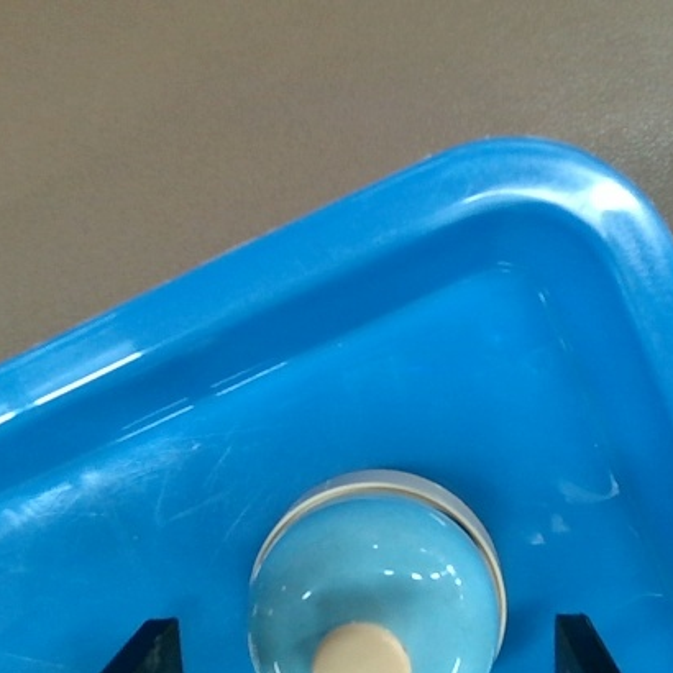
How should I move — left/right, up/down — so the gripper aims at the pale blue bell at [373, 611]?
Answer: 0.3 cm to the right / 1.9 cm up
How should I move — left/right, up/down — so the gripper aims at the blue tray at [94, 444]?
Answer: 7.1 cm to the left / 4.7 cm up
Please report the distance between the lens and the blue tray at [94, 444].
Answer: 16.5 cm
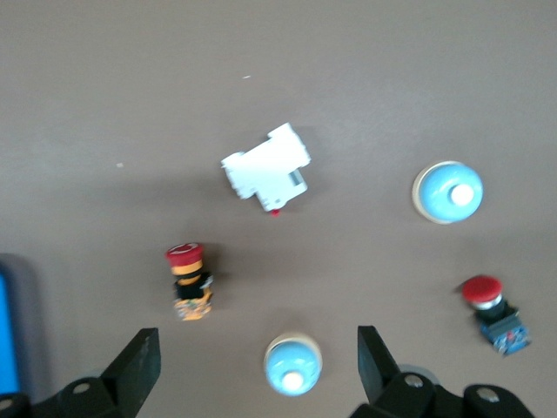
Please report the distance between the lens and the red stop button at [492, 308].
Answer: 34.1 cm
